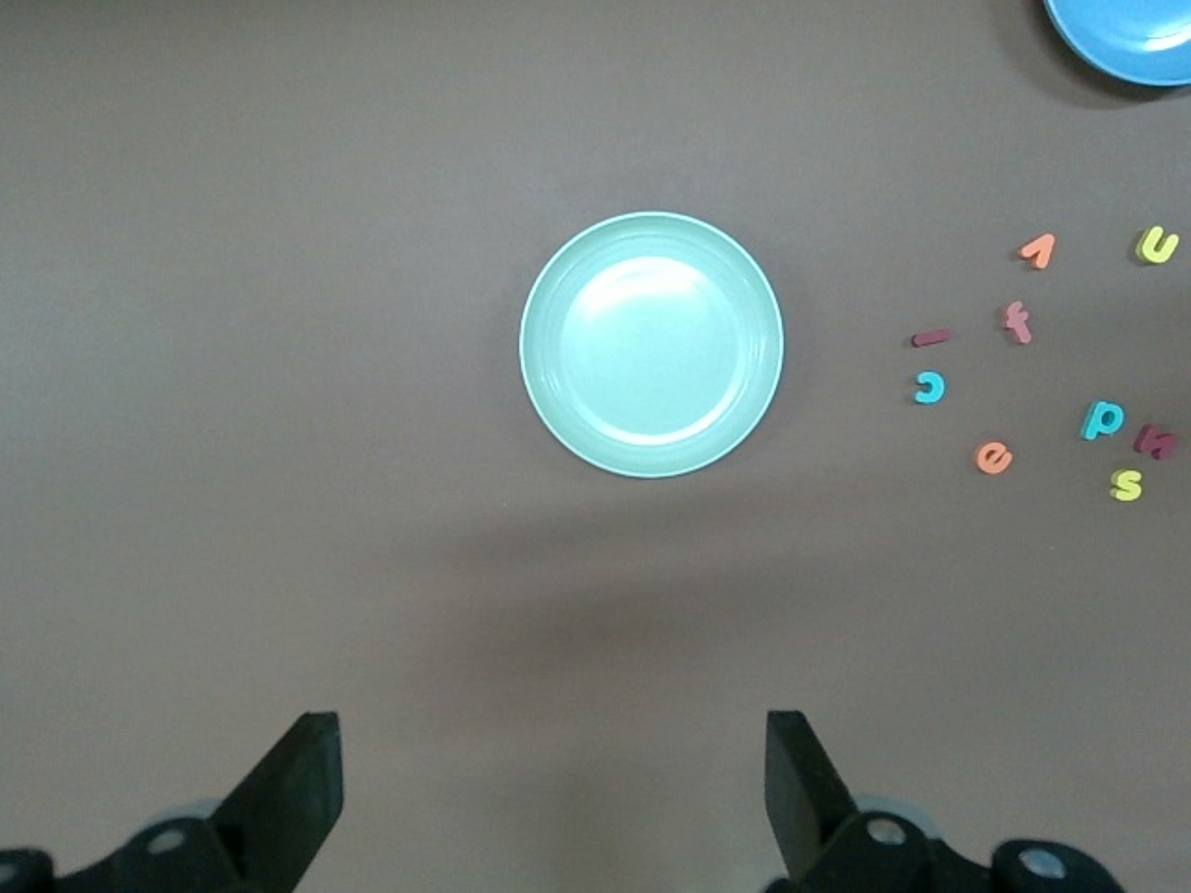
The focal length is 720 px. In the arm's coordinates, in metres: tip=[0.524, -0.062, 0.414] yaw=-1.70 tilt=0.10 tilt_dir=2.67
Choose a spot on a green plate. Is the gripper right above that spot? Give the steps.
Green plate: pixel (652, 324)
Where the gripper would land: (605, 441)
Error right in the picture ≈ 0.037 m
Error up in the picture ≈ 0.088 m
Picture right, in the arm's axes = (cos(yaw), sin(yaw)) = (cos(-1.70), sin(-1.70)) = (-0.129, -0.992)
Picture up, in the arm's axes = (-sin(yaw), cos(yaw)) = (0.992, -0.129)
Move = error right · picture right + error up · picture up = 0.037 · (-0.129, -0.992) + 0.088 · (0.992, -0.129) = (0.083, -0.048) m
Target = tip + move = (0.524, -0.062) + (0.083, -0.048) = (0.607, -0.110) m
Length of the move = √(0.083² + (-0.048)²) = 0.096 m
Lined up (within 0.02 m)? 0.096 ≥ 0.02, so no
